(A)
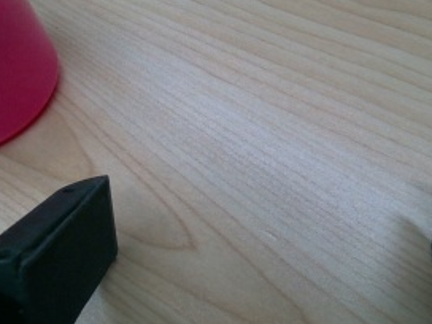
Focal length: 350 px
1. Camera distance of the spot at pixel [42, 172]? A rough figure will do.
around 113mm
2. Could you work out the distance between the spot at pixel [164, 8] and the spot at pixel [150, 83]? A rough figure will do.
around 41mm
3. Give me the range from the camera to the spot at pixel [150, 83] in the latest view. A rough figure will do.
around 128mm
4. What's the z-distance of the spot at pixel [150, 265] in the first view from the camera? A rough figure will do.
around 96mm
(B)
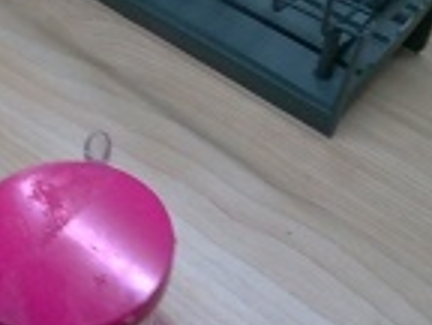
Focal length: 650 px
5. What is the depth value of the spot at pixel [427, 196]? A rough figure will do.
around 301mm
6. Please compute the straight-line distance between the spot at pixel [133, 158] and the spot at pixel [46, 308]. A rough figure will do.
around 191mm
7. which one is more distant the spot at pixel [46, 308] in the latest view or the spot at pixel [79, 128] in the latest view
the spot at pixel [79, 128] in the latest view
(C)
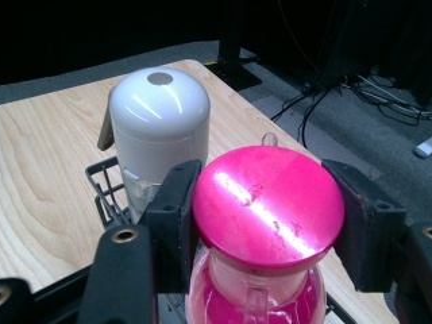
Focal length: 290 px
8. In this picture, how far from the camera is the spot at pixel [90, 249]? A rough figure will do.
around 319mm
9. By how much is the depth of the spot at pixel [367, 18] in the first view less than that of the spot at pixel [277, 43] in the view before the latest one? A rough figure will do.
202mm
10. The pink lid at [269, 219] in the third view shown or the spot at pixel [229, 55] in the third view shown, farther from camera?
the spot at pixel [229, 55] in the third view shown
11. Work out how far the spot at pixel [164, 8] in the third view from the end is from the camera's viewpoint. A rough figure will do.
around 147mm
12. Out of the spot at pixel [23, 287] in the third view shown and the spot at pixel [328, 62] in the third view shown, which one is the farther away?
the spot at pixel [328, 62] in the third view shown
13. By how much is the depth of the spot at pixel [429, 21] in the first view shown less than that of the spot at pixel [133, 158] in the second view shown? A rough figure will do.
168mm
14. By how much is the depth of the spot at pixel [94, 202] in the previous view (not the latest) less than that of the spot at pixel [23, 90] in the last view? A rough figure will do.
1305mm
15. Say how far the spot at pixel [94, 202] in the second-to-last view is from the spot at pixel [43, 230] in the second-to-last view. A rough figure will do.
around 12mm
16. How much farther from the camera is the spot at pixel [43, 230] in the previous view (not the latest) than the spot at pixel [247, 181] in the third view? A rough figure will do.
48mm
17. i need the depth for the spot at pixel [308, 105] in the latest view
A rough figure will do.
around 1641mm
